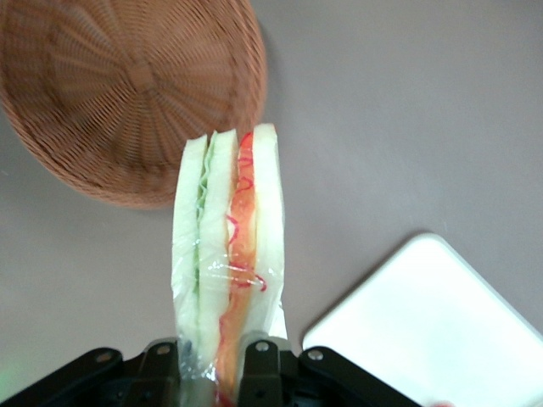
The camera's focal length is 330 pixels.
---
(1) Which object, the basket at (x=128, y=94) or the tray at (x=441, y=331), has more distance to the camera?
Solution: the tray
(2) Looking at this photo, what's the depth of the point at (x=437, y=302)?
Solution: 19.1 in
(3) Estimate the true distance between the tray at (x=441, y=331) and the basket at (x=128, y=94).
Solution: 21.8 in
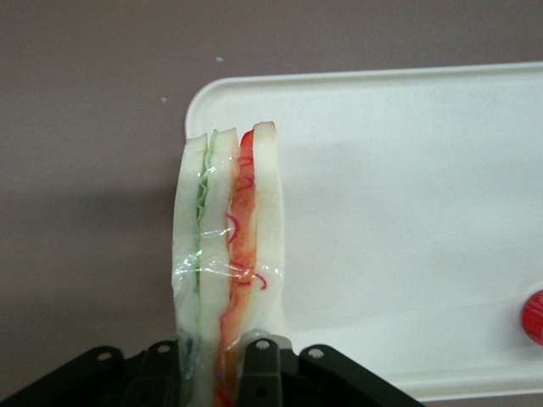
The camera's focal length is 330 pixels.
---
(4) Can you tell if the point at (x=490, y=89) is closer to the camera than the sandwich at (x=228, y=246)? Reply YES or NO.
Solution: NO
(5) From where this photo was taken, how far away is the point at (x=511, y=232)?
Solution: 10.6 in
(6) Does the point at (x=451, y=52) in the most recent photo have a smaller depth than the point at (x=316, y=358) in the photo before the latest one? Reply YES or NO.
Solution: NO
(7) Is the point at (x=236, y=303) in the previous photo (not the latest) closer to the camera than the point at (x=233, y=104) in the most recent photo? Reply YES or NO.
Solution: YES
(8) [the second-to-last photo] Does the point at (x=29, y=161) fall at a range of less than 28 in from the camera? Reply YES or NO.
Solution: YES
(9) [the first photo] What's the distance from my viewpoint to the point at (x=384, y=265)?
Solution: 18.5 in
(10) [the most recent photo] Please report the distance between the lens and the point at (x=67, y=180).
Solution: 10.0 in
